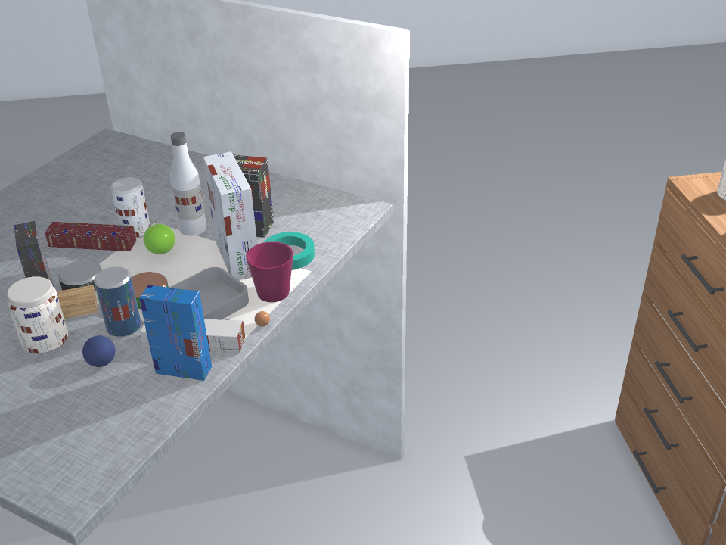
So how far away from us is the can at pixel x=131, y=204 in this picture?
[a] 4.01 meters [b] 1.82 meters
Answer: [b]
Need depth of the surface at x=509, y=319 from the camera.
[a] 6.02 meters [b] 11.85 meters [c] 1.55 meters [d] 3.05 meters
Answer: [d]
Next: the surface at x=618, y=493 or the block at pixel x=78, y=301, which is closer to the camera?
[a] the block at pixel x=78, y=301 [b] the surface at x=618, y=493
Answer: [a]
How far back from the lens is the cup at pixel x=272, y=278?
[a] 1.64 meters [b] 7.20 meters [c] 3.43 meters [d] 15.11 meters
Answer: [a]
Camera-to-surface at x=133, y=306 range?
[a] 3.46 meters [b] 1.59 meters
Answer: [b]
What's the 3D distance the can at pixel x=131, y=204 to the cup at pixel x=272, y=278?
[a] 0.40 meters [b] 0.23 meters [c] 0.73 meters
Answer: [a]
